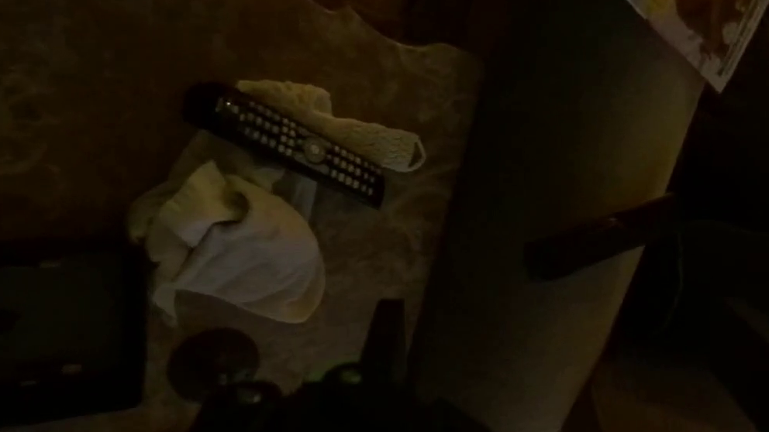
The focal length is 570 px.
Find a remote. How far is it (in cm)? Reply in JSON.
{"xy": [223, 111], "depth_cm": 49.5}
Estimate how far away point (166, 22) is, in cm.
49.0
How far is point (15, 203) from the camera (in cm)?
48.8
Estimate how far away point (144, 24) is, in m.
0.483
